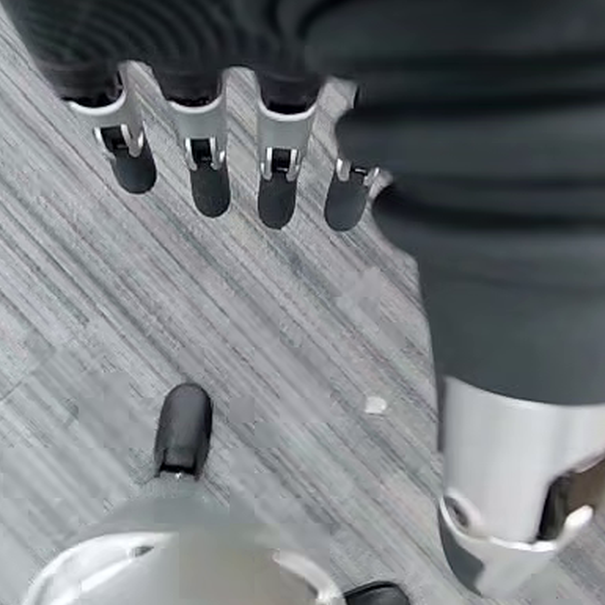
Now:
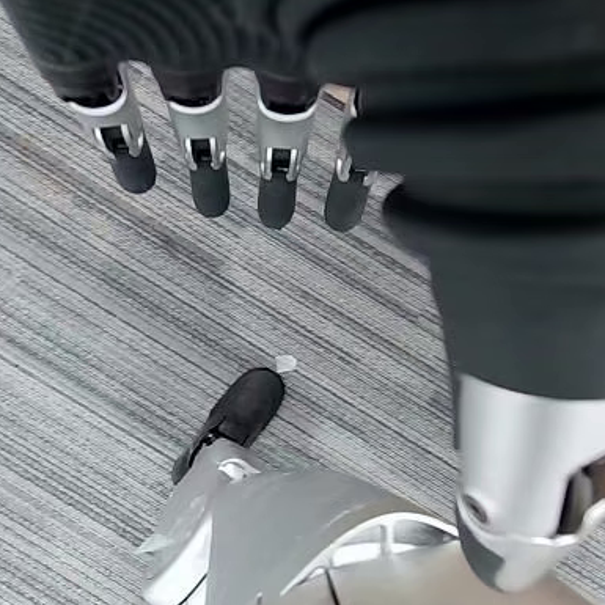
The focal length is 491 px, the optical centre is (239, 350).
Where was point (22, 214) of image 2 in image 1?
[167, 195]
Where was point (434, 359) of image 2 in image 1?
hidden
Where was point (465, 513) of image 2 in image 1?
on the gripper
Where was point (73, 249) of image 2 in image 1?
[206, 240]
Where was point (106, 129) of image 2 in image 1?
on the gripper
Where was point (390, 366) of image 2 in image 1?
hidden
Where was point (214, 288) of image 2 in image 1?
[328, 314]
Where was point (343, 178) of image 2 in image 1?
on the gripper
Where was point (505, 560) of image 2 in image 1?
on the gripper
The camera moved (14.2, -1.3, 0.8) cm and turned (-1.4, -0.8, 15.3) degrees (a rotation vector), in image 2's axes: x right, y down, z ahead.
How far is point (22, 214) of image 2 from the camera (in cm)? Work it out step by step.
Same point in image 1: (167, 195)
Lens distortion: small
Corrected for the turn = (167, 195) rotated by (1.4, 0.8, -15.3) degrees = (133, 206)
Parallax in x = 133 − 22 = 111 px
Pixels from centre = 133 − 239 = -106 px
Depth = (focal length × move right − pixels from centre × move ahead) ÷ parallax = (491 × 14.2 − (-106) × 0.8) ÷ 111 = (6972.2 − (-84.8)) ÷ 111 = 7057 ÷ 111 = 63.6 cm
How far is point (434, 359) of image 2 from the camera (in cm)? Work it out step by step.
Same point in image 1: hidden, so can't triangulate
Estimated depth ≈ 65.1 cm
